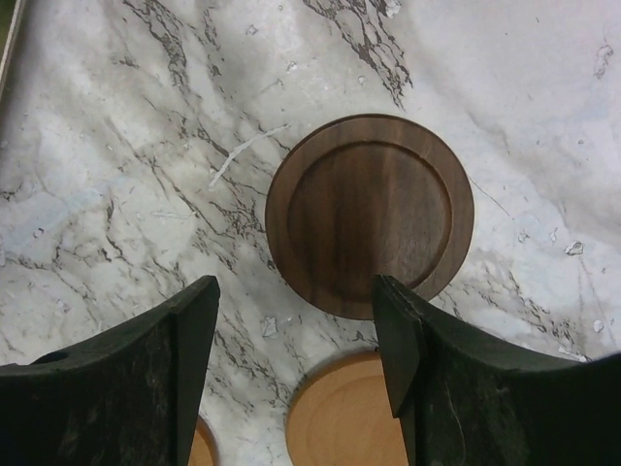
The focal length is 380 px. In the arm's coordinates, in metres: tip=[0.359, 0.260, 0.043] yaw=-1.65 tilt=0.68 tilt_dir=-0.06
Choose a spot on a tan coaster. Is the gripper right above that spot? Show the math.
Tan coaster: pixel (342, 424)
Going straight down, the gripper lands at: (297, 266)
Gap right in the image ≈ 0.022 m
Gap up in the image ≈ -0.083 m
Image right, in the arm's axes = (cos(yaw), sin(yaw)) = (cos(-1.65), sin(-1.65)) = (-0.079, -0.997)
Image up, in the arm's axes = (-sin(yaw), cos(yaw)) = (0.997, -0.079)
Move = gap right × image right + gap up × image up = 0.022 × (-0.079, -0.997) + (-0.083) × (0.997, -0.079) = (-0.084, -0.015) m
Goal = tip + move = (0.359, 0.260) + (-0.084, -0.015) = (0.275, 0.245) m
Distance to move = √((-0.084)² + (-0.015)²) = 0.085 m
Lined up (within 0.02 m)? 0.085 ≥ 0.02, so no
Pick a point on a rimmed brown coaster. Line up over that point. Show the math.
Rimmed brown coaster: pixel (370, 198)
Going straight down, the gripper lands at: (297, 266)
Gap right in the image ≈ 0.032 m
Gap up in the image ≈ 0.031 m
Image right, in the arm's axes = (cos(yaw), sin(yaw)) = (cos(-1.65), sin(-1.65)) = (-0.079, -0.997)
Image up, in the arm's axes = (-sin(yaw), cos(yaw)) = (0.997, -0.079)
Move = gap right × image right + gap up × image up = 0.032 × (-0.079, -0.997) + 0.031 × (0.997, -0.079) = (0.028, -0.034) m
Goal = tip + move = (0.359, 0.260) + (0.028, -0.034) = (0.387, 0.226) m
Distance to move = √(0.028² + (-0.034)²) = 0.044 m
Lined up already (within 0.02 m)? 0.044 ≥ 0.02, so no
